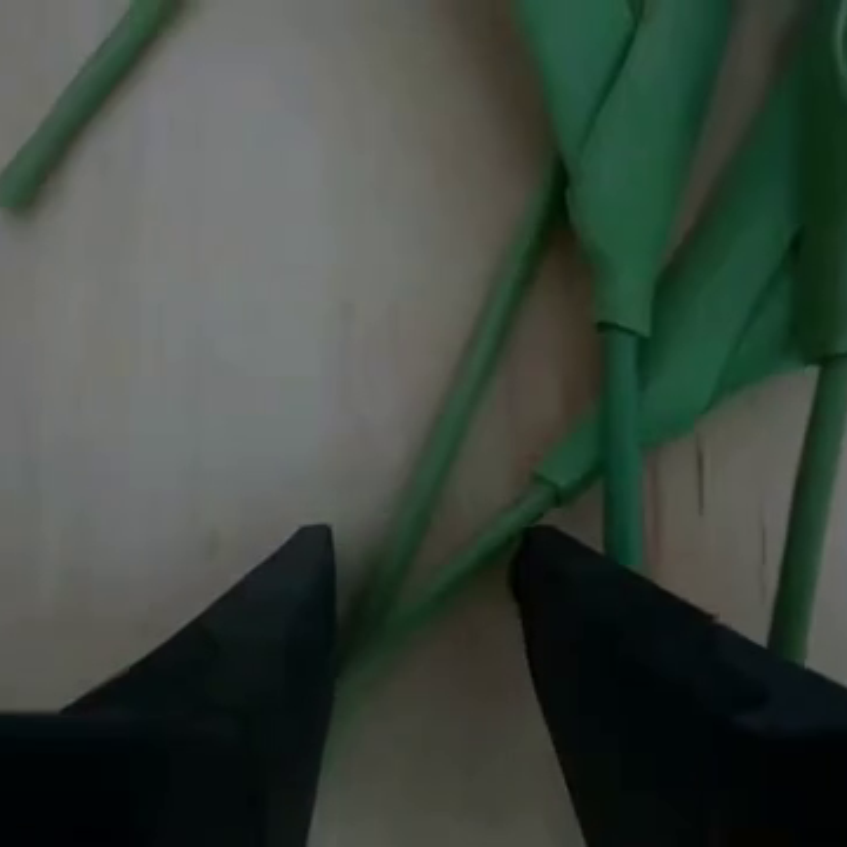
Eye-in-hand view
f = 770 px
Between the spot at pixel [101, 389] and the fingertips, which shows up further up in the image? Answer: the spot at pixel [101, 389]
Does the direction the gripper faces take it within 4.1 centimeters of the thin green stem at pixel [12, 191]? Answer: no
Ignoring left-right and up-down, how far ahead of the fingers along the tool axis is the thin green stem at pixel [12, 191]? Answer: roughly 2.2 centimeters
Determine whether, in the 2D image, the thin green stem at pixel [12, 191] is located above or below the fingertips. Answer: above
